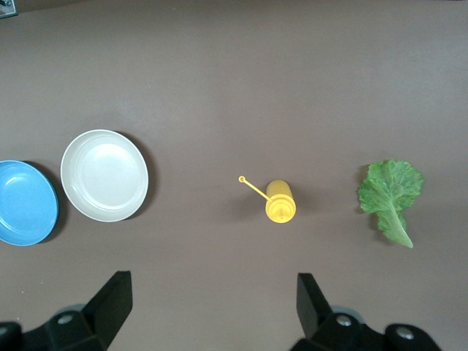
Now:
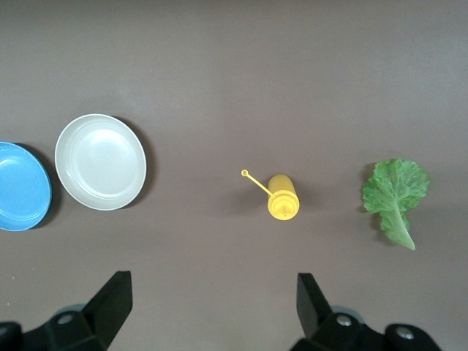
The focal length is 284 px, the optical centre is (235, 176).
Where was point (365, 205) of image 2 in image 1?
[362, 205]
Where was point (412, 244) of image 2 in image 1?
[409, 242]
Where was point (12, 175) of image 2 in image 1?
[20, 192]
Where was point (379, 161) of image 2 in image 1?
[372, 163]
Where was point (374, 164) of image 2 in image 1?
[367, 165]
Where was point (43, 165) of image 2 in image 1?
[49, 181]
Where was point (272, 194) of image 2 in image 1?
[269, 199]
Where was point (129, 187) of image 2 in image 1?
[133, 198]
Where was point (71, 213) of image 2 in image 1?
[77, 226]
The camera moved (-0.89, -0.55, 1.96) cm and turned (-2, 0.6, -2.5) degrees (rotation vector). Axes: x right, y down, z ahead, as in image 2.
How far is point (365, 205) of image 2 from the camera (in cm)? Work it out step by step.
Same point in image 1: (362, 205)
Lens distortion: small
Without the rotation = (362, 205) rotated by (2, -0.6, 2.5) degrees = (357, 200)
Disparity in x = 357 - 365 = -8 px, too small to triangulate
Depth by eye: about 54.7 cm
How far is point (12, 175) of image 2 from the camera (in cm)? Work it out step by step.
Same point in image 1: (20, 192)
Lens distortion: small
Without the rotation = (20, 192) rotated by (2, -0.6, 2.5) degrees = (15, 173)
Disparity in x = 15 - 12 = 3 px, too small to triangulate
Depth by eye: about 61.1 cm
